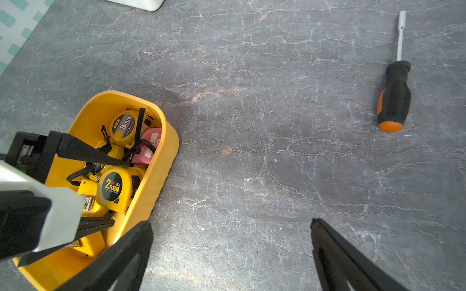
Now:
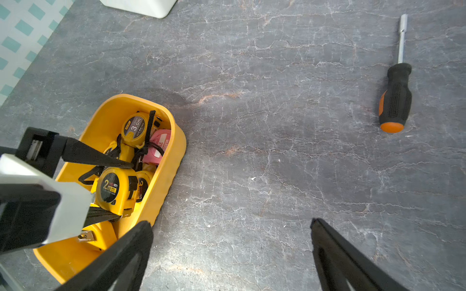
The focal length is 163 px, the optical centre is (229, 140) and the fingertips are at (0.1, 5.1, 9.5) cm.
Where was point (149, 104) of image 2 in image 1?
[139, 101]
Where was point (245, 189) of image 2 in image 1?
[240, 191]
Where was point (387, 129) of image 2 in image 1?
[386, 128]
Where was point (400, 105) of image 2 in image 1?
[399, 104]
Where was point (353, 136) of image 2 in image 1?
[351, 136]
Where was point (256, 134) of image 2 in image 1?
[252, 133]
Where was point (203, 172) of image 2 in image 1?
[197, 172]
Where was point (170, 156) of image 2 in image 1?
[161, 156]
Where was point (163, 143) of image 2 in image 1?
[154, 142]
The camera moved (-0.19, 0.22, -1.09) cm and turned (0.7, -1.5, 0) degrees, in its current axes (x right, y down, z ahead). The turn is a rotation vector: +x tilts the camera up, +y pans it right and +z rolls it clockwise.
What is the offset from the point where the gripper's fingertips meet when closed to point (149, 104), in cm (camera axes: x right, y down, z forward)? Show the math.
In image 1: (139, 101)
Lens distortion: small
Without the rotation = (139, 101) rotated by (-0.7, 1.5, 0) degrees = (145, 104)
Disparity in x = 145 - 149 = -4 px, too small to triangulate
Depth: about 26.0 cm
Right of the camera: about -12.7 cm
Down from the camera: about -5.3 cm
Offset = (right, down, depth) - fingertips = (-12.7, -5.3, 26.0) - (0.1, 5.1, 9.5) = (-12.8, -10.4, 16.5) cm
Would closing now pinch that exact spot? no
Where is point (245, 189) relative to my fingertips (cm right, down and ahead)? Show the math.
In image 1: (240, 191)
Lens distortion: small
Without the rotation = (240, 191) rotated by (-0.7, 1.5, 0) degrees = (244, 193)
Disparity in y = 193 - 189 = 4 px, too small to triangulate
Depth: about 25.1 cm
Right of the camera: about 2.4 cm
Down from the camera: about 7.1 cm
Offset = (right, down, depth) - fingertips = (2.4, 7.1, 25.1) - (0.1, 5.1, 9.5) = (2.3, 2.0, 15.6) cm
Would closing now pinch that exact spot? no
